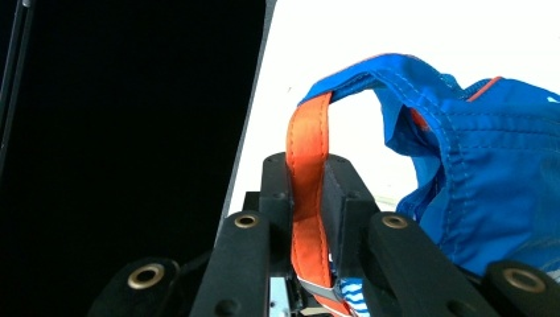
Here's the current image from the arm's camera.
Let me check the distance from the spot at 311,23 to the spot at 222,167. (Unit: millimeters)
Looks like 710 millimeters.
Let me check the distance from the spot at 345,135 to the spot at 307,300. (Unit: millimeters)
Looks like 262 millimeters.
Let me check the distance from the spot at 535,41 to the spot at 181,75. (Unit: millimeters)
Looks like 879 millimeters.
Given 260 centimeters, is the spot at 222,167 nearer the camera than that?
yes
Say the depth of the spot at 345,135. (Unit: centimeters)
Roughly 46.7 centimeters from the viewpoint.
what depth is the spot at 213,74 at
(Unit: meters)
It's 1.004 meters away.
